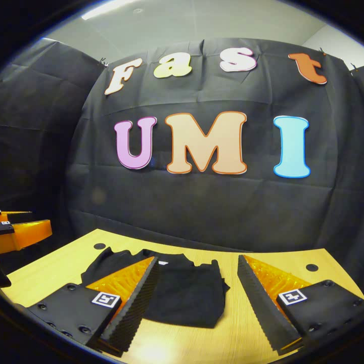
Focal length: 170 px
Q1. Tell me the distance from the viewpoint to the yellow wooden table at 279,260. (Unit: millimeters)
A1. 448 mm.

Q2. Tell me the distance from the viewpoint to the garment at 183,292. (Unit: millimeters)
A2. 297 mm.

Q3. Tell me the distance from the viewpoint to the point at 133,104. (Unit: millimeters)
A3. 811 mm.

Q4. Tell me the distance from the viewpoint to the point at 286,249. (Unit: millimeters)
A4. 570 mm.

Q5. Tell me the distance from the viewpoint to the point at 130,128. (Unit: millimeters)
A5. 818 mm.

Q6. Tell me the distance from the viewpoint to the point at 320,182. (Unit: millimeters)
A6. 515 mm.

Q7. Could you figure out which of the point at 185,315 and the point at 232,218 is farther away?
A7. The point at 232,218.

Q8. Report the depth value at the point at 255,196. (Unit: millimeters)
A8. 629 mm.

